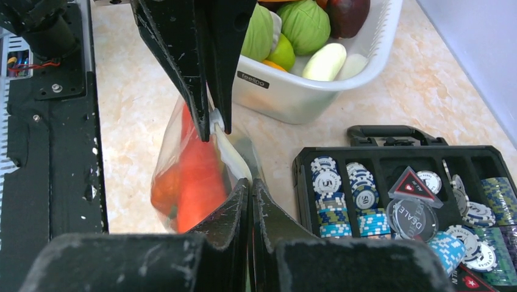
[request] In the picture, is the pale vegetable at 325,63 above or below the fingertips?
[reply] above
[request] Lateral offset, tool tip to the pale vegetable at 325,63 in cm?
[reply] right: 11.5 cm
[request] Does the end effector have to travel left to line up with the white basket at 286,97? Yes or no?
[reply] no
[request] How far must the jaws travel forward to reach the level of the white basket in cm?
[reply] 19.9 cm
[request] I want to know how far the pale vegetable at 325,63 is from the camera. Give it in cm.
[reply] 43.3 cm
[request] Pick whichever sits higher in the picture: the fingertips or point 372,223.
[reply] the fingertips
